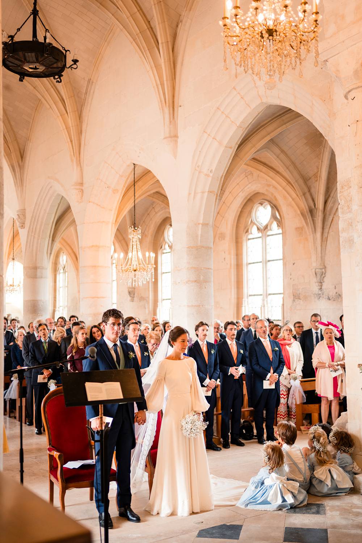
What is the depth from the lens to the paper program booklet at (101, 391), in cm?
323.0
